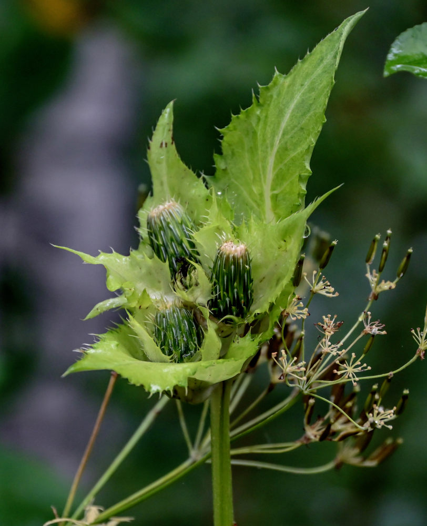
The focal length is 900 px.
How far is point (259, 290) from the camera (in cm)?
22.9
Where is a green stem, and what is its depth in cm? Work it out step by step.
Pixel: (123, 454)
Endpoints: (73, 518), (166, 397)
Span in the image = sqrt((166 - 73)**2 + (518 - 397)**2) = 153 px
True span ~ 4.8 cm
Depth = focal length * true span / span in the image = 900 * 4.8 / 153 = 28.2 cm
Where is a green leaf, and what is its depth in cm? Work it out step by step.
Pixel: (279, 136)
Endpoints: (236, 220), (361, 11)
Span in the image = sqrt((361 - 236)**2 + (220 - 11)**2) = 244 px
True span ~ 6.4 cm
Depth = focal length * true span / span in the image = 900 * 6.4 / 244 = 23.6 cm
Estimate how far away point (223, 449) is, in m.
0.233
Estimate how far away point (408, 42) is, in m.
0.235
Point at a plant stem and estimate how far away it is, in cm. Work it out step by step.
Pixel: (89, 444)
Endpoints: (64, 516), (115, 372)
Span in the image = sqrt((115 - 64)**2 + (516 - 372)**2) = 153 px
True span ~ 4.6 cm
Depth = focal length * true span / span in the image = 900 * 4.6 / 153 = 27.1 cm
